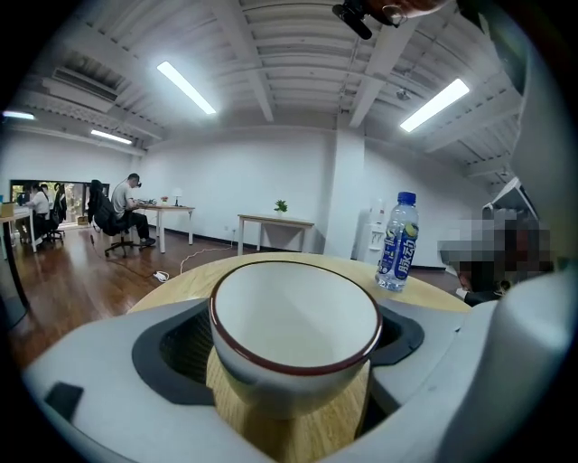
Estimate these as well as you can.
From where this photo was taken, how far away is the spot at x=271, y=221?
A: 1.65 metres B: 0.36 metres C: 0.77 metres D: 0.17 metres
A
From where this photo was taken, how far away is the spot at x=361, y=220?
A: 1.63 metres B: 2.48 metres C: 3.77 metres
B
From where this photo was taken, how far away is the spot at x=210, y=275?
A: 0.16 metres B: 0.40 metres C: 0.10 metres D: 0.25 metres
D
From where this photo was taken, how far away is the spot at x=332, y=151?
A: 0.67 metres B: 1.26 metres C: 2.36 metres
C
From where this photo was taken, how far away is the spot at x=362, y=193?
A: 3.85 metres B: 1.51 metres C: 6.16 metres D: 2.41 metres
D
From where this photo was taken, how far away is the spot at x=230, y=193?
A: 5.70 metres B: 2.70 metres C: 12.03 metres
B
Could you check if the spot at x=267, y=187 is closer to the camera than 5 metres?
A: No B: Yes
B
